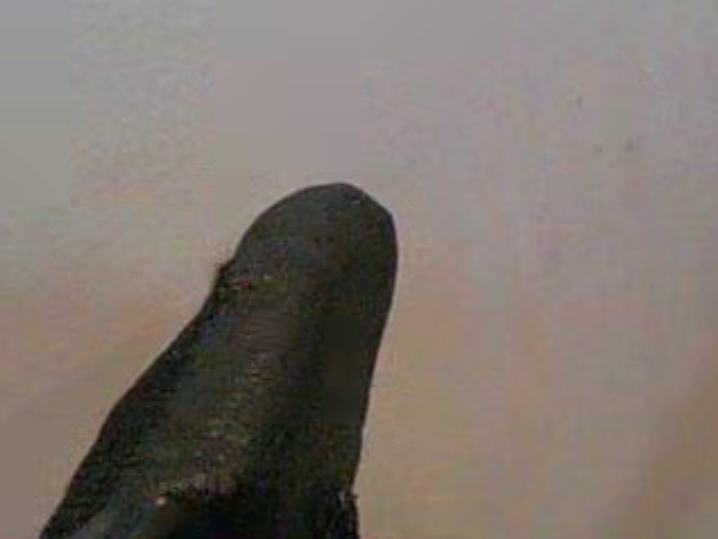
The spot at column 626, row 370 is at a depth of 0.434 meters.
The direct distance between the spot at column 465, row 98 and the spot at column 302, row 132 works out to 0.060 meters.
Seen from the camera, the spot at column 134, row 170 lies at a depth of 0.254 meters.
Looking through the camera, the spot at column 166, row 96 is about 0.248 meters away.
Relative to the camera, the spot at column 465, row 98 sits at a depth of 0.301 meters.
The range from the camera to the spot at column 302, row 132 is 0.275 meters.
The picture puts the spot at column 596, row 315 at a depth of 0.401 meters.
